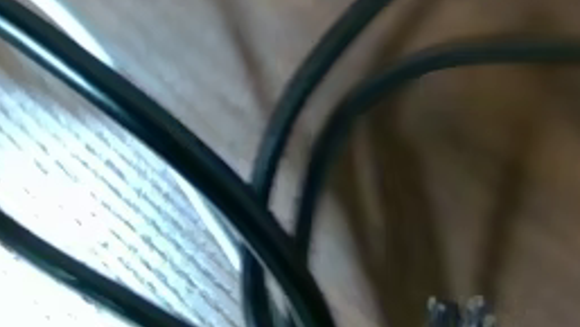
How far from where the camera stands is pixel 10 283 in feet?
0.560

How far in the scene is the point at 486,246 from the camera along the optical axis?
15.6 centimetres

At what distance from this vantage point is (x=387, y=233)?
158mm

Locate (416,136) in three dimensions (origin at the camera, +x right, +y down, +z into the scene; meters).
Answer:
(0.025, -0.006, 0.154)

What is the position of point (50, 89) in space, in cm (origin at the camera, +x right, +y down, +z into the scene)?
(-5.5, -1.7, 16.2)

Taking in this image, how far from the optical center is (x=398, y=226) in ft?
0.516

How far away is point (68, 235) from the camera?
167mm

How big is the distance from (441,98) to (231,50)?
0.143 feet

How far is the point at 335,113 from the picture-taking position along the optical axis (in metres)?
0.156

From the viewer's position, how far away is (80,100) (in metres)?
0.162

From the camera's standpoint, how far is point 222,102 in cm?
15.8

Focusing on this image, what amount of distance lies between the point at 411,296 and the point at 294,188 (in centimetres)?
3.2

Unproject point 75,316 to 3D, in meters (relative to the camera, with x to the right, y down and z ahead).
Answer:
(-0.051, 0.036, 0.170)

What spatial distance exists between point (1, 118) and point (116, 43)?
34 mm

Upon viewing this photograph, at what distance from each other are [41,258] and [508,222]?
0.336 ft

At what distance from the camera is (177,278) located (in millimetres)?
165

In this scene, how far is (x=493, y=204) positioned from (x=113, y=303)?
85 mm

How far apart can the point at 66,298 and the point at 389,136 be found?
8.3 centimetres
